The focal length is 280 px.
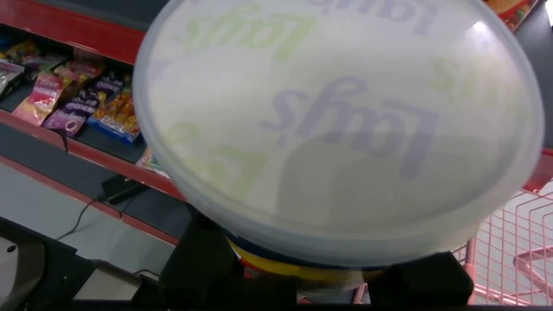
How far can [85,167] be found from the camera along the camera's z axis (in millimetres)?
1152

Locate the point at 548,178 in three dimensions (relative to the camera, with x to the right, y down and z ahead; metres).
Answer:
(0.232, 0.019, 0.238)

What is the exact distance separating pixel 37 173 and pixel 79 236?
1.049 ft

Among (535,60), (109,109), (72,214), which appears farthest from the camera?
(72,214)

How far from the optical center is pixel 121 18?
0.33 metres

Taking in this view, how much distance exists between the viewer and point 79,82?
2.731ft

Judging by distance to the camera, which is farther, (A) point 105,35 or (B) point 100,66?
(B) point 100,66

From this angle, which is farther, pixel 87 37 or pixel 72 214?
pixel 72 214

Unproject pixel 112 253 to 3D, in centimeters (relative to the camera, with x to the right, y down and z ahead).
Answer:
(-61.1, 37.3, 107.4)

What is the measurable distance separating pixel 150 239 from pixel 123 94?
58.1 cm

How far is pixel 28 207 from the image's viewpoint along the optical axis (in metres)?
1.17

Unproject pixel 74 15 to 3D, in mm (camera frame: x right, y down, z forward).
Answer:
(-237, -168, 337)

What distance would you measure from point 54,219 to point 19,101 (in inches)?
21.03

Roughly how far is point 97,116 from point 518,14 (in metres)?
0.85

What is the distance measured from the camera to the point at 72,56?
0.93 metres

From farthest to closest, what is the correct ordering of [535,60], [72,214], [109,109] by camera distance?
[72,214] > [109,109] > [535,60]

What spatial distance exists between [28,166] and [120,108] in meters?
0.74

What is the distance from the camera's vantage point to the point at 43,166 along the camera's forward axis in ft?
3.82

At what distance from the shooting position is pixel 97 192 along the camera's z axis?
1097mm

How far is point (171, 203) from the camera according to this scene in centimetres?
108.4

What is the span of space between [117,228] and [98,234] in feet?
0.23

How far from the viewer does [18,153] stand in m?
1.20

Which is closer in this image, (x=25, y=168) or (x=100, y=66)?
(x=100, y=66)
